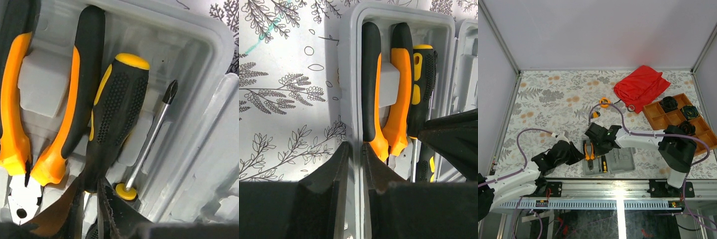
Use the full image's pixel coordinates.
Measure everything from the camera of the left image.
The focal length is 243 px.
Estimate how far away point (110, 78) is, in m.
0.116
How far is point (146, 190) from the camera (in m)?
0.151
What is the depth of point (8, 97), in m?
0.136
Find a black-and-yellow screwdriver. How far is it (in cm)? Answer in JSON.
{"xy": [117, 111], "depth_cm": 12.2}
